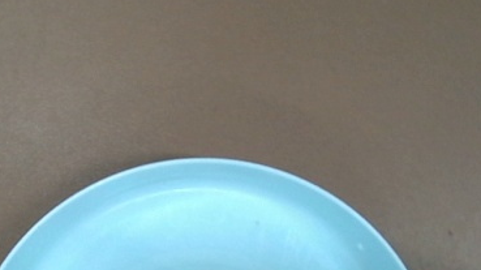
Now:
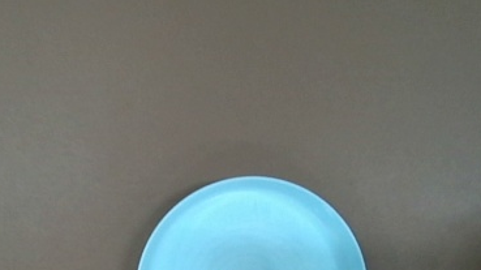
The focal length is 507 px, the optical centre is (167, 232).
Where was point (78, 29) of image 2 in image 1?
out of view
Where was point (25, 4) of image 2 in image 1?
out of view
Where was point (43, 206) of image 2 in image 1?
out of view
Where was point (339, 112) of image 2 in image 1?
[461, 82]
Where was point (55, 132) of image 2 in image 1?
out of view
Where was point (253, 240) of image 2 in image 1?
out of view
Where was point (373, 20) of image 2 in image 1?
out of view
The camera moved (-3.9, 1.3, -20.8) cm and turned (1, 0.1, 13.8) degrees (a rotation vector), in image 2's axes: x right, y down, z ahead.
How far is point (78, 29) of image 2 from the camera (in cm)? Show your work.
In image 1: out of view, so can't triangulate
Depth by eye ≈ 40.9 cm
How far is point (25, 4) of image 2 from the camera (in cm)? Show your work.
In image 1: out of view, so can't triangulate
Depth by eye ≈ 40.7 cm
